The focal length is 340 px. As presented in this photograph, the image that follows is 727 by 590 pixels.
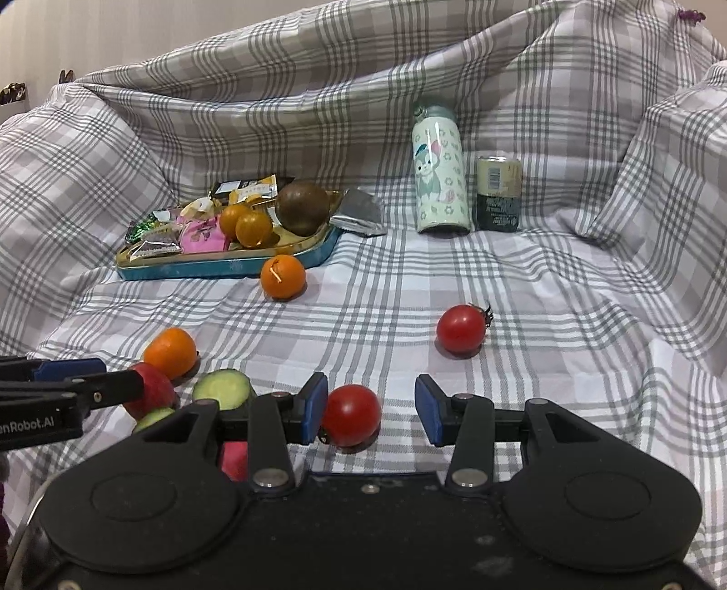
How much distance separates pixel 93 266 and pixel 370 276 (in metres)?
0.392

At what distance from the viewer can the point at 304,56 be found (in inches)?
15.19

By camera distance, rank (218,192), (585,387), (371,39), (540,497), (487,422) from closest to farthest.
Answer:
1. (540,497)
2. (487,422)
3. (585,387)
4. (371,39)
5. (218,192)

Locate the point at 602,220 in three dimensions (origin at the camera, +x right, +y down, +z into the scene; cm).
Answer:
(27.6, -9.4, 33.3)

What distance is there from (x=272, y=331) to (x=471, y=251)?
0.218 metres

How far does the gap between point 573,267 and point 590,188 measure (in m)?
0.145

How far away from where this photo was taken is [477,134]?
40.9 cm

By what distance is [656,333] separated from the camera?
176 millimetres

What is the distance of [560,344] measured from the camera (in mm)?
226

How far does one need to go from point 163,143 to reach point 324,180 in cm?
31.4

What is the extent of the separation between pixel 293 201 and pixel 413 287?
16.6 cm

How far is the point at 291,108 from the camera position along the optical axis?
39.8 centimetres

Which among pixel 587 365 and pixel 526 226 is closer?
pixel 587 365

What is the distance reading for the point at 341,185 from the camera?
1.647ft

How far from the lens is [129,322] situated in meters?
0.284

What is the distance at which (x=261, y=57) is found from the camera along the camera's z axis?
1.229ft

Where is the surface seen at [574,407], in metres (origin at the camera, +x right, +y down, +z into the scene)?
(0.127, 0.069, 0.179)

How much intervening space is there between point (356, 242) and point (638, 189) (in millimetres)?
345

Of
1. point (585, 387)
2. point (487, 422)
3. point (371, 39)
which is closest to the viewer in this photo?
point (487, 422)

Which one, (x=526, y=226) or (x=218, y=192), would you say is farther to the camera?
(x=218, y=192)

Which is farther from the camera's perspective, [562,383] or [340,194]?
[340,194]

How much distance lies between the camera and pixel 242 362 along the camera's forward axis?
0.235 metres

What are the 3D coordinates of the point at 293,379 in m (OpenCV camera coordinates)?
(-0.054, 0.054, 0.221)
